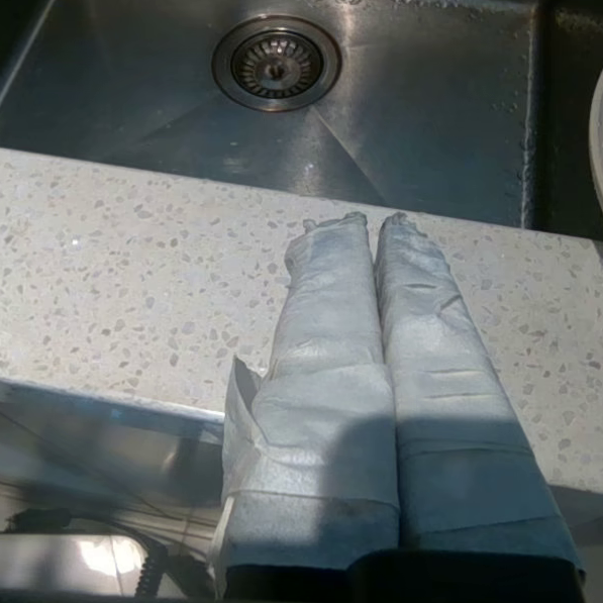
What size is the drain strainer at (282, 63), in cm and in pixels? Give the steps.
Actual span ~ 11.2 cm
Endpoints: (213, 63), (338, 63)
Apparent span = 338 - 213 = 125 px
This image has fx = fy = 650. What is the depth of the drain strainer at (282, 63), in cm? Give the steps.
Distance = focal length * actual span / apparent span = 650 * 11.2 / 125 = 58.2 cm
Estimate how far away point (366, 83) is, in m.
0.565
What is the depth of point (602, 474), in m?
0.215
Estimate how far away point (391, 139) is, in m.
0.538
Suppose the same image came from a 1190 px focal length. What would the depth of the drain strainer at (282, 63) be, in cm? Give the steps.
Distance = focal length * actual span / apparent span = 1190 * 11.2 / 125 = 106.6 cm
